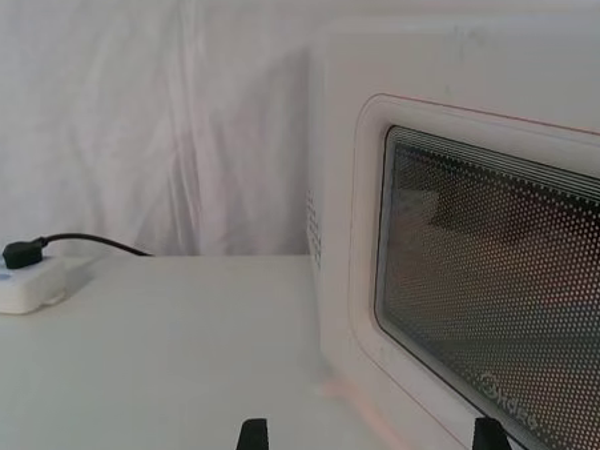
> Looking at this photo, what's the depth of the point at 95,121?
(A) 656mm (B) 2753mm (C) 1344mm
(A) 656mm
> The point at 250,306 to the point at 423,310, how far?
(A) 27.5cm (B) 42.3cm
(A) 27.5cm
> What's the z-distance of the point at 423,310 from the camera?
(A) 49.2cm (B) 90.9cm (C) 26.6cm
(C) 26.6cm
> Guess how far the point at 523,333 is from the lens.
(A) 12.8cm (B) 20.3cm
(B) 20.3cm
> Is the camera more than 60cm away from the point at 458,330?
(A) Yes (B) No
(B) No
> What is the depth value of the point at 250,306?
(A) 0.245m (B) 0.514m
(B) 0.514m
